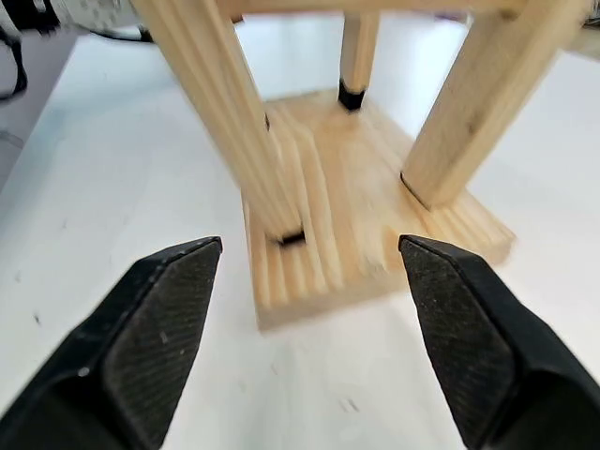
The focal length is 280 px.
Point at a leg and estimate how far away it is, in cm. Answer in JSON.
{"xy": [507, 52], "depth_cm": 11.1}
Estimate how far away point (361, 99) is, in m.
0.257
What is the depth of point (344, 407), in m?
0.126
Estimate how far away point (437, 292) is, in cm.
7.6
